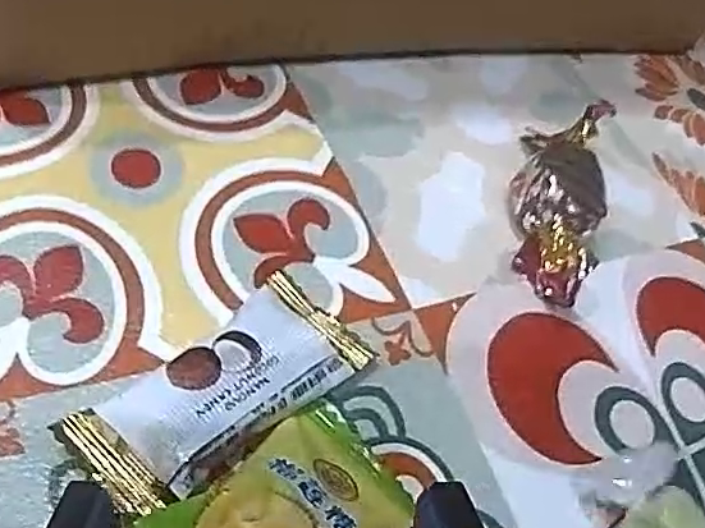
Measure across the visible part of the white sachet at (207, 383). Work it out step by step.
Actual span ≈ 1.9 cm
Edge pixels: (185, 351), (247, 440)
Span in pixels = √((247 - 185)² + (440 - 351)²) = 108 px
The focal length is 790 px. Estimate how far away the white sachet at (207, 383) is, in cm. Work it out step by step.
Distance = focal length × actual span / span in pixels = 790 × 1.9 / 108 = 13.9 cm
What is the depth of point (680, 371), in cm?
16.1
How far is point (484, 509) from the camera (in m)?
0.137
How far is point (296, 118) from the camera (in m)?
0.188
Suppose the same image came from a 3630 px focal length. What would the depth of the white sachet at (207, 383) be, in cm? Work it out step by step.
Distance = focal length × actual span / span in pixels = 3630 × 1.9 / 108 = 63.9 cm
